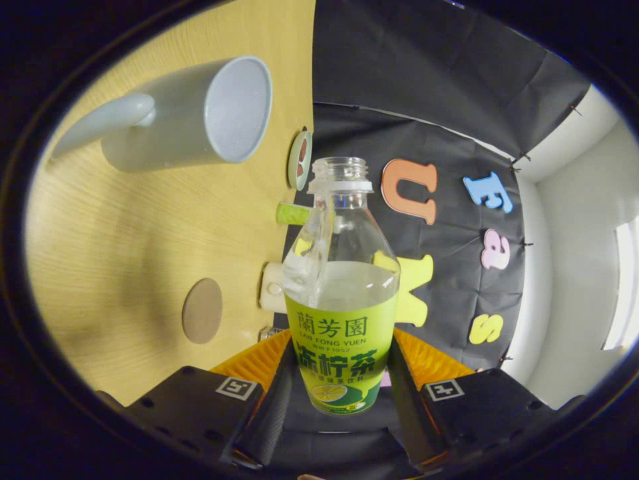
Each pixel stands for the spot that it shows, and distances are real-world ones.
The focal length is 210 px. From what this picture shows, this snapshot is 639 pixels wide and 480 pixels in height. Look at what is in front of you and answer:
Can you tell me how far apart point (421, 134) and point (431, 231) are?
0.57 meters

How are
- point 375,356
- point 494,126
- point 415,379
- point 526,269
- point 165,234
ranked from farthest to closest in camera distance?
1. point 526,269
2. point 494,126
3. point 165,234
4. point 375,356
5. point 415,379

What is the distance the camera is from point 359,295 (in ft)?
0.29

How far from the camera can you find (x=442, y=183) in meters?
0.86

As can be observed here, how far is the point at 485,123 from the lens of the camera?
0.71 meters

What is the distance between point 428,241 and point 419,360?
33.25 inches

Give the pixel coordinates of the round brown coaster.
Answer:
[202,311]

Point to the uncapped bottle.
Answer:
(341, 287)

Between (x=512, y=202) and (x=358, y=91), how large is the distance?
1130 millimetres

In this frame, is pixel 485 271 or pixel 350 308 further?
pixel 485 271

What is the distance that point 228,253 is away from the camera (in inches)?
13.49

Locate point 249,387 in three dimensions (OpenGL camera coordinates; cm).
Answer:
(-3.2, -6.9, -6.4)

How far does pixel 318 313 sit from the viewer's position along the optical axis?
9.0 cm

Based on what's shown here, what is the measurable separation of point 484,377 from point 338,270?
0.302ft

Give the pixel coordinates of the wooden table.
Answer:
(113,267)

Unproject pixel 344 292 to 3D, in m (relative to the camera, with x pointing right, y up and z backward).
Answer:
(0.010, -0.026, -0.089)

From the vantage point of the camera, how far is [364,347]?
0.304 ft

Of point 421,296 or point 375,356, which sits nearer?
point 375,356

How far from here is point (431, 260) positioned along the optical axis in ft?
2.68

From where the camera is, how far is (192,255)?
239 millimetres

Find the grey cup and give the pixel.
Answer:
[193,117]
